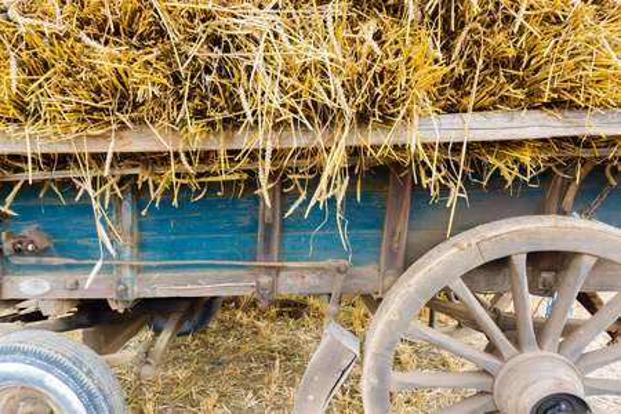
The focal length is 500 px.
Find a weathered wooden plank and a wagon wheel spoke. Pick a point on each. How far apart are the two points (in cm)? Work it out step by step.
Weathered wooden plank: pixel (395, 228), depth ~ 168.1 cm
Wagon wheel spoke: pixel (565, 300), depth ~ 160.4 cm
Gap in the image plane ~ 57.7 cm
Depth gap = 168.1 - 160.4 = 7.7 cm
Distance = sqrt(gap in the image plane**2 + depth gap**2) = sqrt(57.7**2 + 7.7**2) = 58.2 cm
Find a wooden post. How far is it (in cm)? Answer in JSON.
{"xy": [268, 243], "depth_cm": 168.8}
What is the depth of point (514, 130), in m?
1.438
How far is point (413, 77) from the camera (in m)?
1.340
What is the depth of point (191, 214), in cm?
171.4
